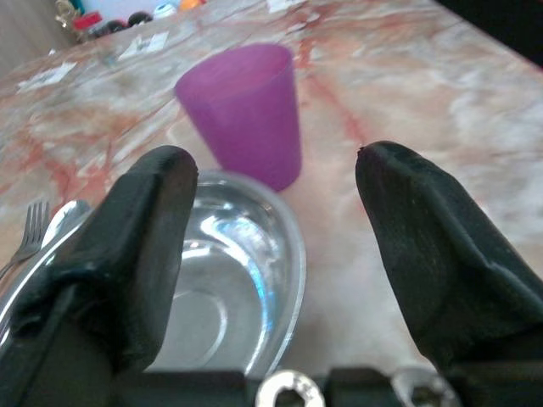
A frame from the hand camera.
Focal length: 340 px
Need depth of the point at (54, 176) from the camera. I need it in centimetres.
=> 33.2 cm
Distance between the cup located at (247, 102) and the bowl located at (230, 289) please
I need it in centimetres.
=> 9.4 cm
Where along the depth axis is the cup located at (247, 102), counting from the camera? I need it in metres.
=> 0.175 m
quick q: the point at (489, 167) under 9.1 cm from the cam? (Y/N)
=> N
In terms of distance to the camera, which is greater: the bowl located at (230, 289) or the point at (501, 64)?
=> The point at (501, 64)
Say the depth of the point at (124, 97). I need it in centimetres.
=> 45.6 cm
